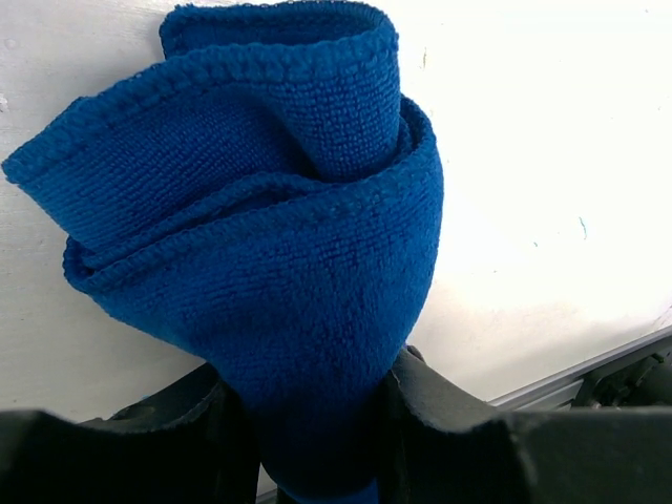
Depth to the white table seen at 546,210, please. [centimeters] 22 cm
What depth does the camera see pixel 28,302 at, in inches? 4 in
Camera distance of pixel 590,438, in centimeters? 3 cm
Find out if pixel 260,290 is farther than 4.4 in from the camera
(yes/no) no
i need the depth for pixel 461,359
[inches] 10 in
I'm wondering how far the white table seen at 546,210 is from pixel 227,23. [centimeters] 19 cm
